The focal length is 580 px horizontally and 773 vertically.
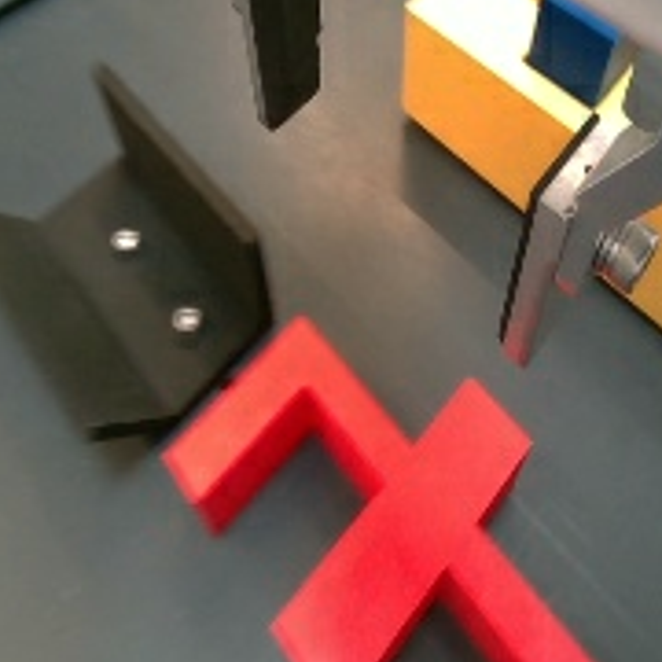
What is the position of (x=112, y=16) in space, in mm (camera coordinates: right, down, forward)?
(-142, -154, 378)

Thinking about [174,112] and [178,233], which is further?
[174,112]

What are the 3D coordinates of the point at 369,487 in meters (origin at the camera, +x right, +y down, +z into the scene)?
(0.015, 0.046, 0.223)

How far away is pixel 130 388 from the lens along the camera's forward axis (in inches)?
9.65

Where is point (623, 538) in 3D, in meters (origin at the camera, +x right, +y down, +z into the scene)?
(0.116, 0.062, 0.220)

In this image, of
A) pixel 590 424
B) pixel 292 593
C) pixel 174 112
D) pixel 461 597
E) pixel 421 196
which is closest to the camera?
pixel 461 597

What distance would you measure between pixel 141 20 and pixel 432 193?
0.702 feet

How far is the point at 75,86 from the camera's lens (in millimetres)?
351

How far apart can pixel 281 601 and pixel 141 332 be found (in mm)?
112

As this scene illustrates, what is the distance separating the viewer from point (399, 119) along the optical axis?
0.32 metres

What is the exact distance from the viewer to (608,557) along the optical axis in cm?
21.8

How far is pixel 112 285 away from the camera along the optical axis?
0.915ft

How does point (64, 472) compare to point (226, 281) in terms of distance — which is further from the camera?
point (226, 281)

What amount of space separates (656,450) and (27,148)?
343mm

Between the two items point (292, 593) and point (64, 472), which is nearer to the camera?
point (292, 593)

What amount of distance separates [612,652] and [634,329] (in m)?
0.11

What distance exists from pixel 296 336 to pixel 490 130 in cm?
12.7

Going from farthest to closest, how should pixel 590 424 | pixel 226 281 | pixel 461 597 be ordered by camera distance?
pixel 226 281
pixel 590 424
pixel 461 597

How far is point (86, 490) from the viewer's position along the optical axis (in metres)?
0.24

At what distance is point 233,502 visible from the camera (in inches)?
8.97

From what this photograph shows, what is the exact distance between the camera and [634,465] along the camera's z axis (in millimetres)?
232

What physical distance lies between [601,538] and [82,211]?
0.27 m

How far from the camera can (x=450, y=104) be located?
0.29m
